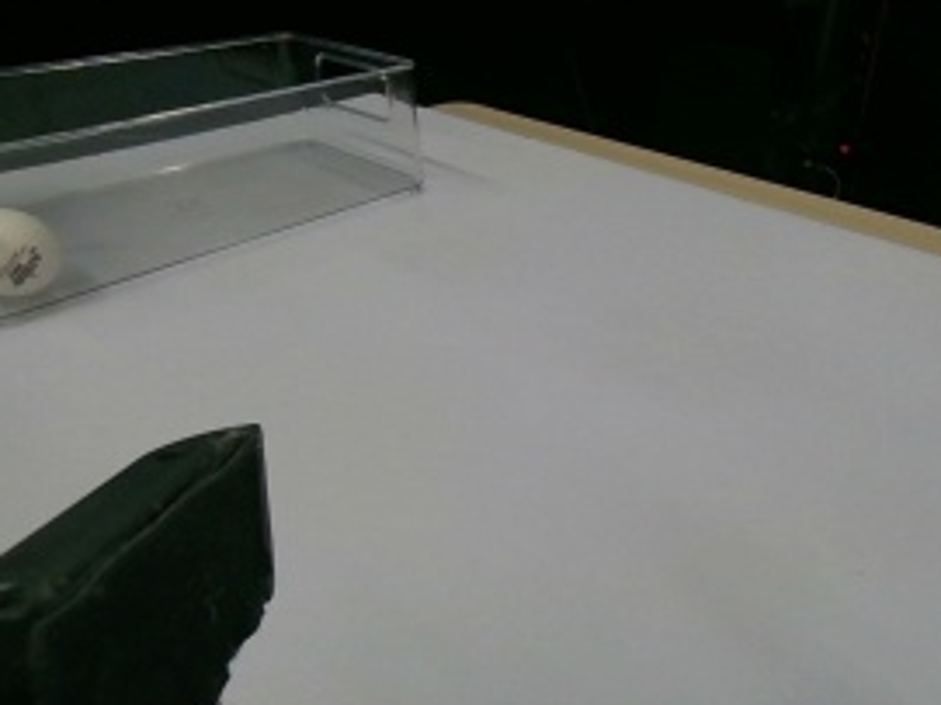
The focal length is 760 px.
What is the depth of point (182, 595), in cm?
7.1
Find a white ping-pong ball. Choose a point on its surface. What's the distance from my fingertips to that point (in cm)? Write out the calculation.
Where the fingertips would meet: pixel (620, 451), depth ≈ 11.2 cm
White ping-pong ball: pixel (8, 244), depth ≈ 33.8 cm
Ahead = object depth - fingertip depth = 33.8 - 11.2 = 22.6 cm
Right of the fingertips ≈ -25.8 cm
Down from the fingertips ≈ -7.6 cm
Straight-line distance = √(ahead² + right² + down²) = √(22.6² + (-25.8)² + (-7.6)²) = 35.1 cm
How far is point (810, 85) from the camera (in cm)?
166.4
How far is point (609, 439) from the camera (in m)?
0.28
